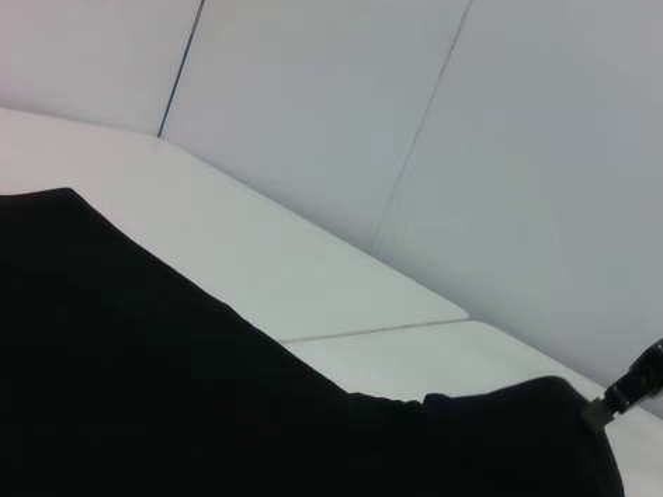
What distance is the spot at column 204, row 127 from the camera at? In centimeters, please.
121.5 centimeters
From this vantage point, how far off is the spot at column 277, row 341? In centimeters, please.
66.9 centimeters
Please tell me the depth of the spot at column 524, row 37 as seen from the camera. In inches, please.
38.0 inches
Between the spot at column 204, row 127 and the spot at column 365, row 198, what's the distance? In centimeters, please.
28.0 centimeters
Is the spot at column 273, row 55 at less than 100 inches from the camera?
yes
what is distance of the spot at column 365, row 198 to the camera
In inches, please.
42.6 inches
